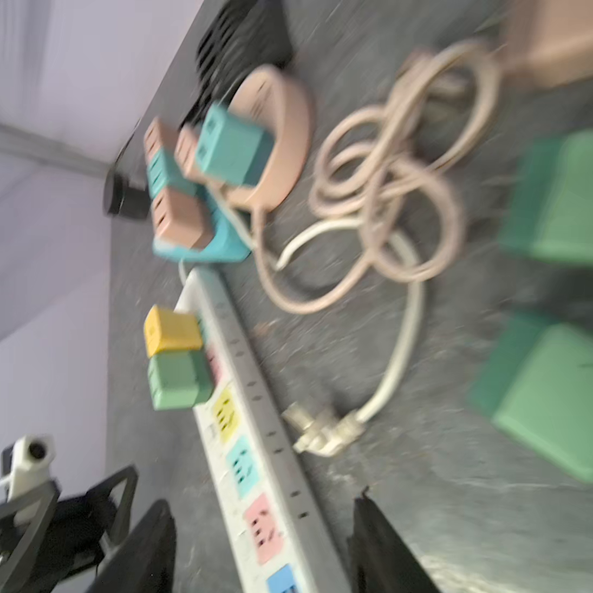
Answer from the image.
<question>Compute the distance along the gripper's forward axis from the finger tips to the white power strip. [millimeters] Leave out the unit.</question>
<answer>79</answer>
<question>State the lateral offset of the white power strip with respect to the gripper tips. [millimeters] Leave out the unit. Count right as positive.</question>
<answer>+18</answer>
